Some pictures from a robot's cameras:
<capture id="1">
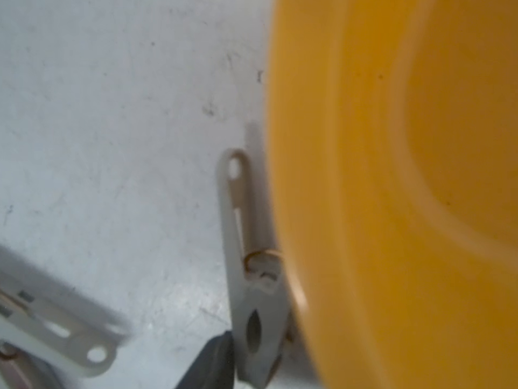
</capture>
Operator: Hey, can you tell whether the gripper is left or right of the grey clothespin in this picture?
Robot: right
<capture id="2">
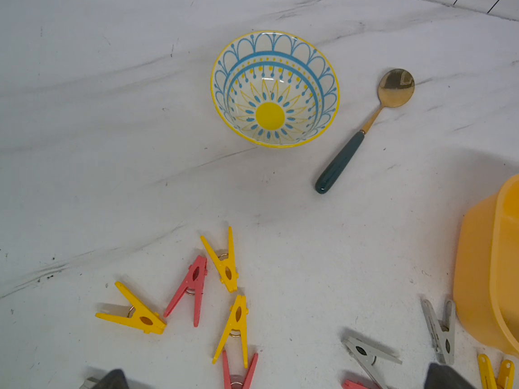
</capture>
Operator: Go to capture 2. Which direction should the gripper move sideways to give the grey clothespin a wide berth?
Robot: left
